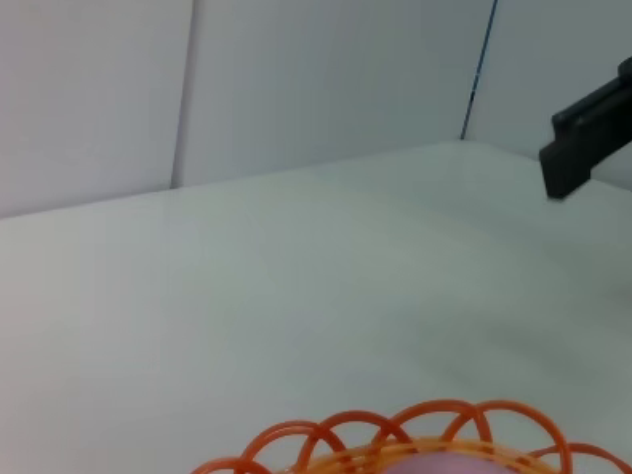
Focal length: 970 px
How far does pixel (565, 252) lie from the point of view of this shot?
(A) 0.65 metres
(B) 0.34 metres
(A)

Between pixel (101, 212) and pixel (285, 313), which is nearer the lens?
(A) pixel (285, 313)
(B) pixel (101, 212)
(A)

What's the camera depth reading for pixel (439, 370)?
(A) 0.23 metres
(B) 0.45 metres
(B)

